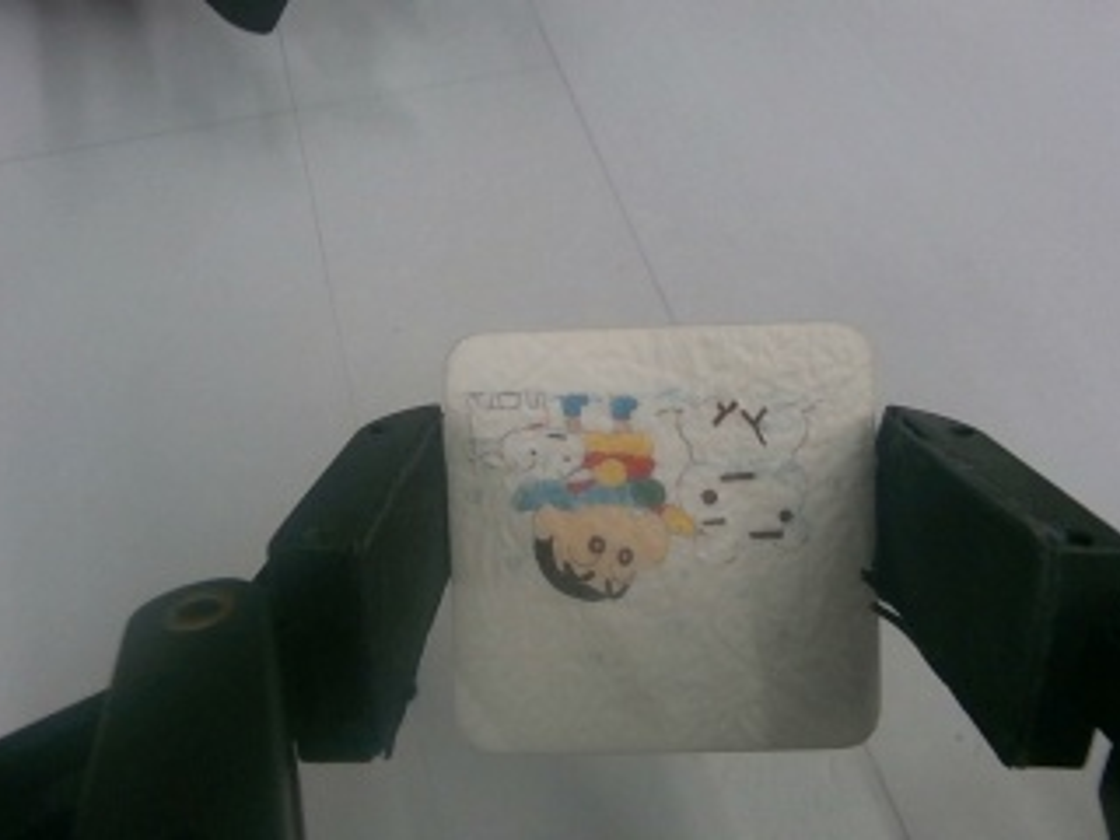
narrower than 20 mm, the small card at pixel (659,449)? no
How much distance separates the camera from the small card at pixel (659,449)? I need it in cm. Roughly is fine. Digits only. 9
